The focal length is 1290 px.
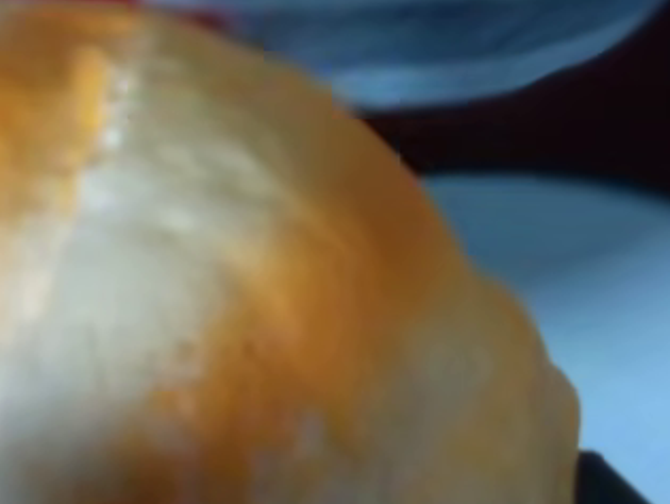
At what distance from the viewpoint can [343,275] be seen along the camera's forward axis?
0.284 feet

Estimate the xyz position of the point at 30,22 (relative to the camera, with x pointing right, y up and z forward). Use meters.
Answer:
(-0.023, 0.017, 0.097)

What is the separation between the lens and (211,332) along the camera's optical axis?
0.08 m

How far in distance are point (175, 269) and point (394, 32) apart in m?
0.12

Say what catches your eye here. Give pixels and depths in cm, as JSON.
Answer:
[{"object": "roll", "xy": [115, 347], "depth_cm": 8.1}]

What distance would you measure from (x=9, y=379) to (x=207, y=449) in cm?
1.4

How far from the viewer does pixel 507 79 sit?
0.666ft

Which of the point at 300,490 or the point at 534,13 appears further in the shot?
the point at 534,13

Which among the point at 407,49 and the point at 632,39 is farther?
the point at 632,39

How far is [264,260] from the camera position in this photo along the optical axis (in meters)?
0.08

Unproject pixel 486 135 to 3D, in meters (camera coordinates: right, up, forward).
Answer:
(0.028, 0.021, 0.238)

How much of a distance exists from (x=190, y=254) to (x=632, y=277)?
16.9 centimetres

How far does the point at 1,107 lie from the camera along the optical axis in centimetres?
8.9

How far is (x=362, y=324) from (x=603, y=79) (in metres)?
0.16

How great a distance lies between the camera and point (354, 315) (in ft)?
0.28

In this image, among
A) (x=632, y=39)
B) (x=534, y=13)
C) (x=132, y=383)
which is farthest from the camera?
(x=632, y=39)

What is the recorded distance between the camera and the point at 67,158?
87 mm

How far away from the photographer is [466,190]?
0.23 metres
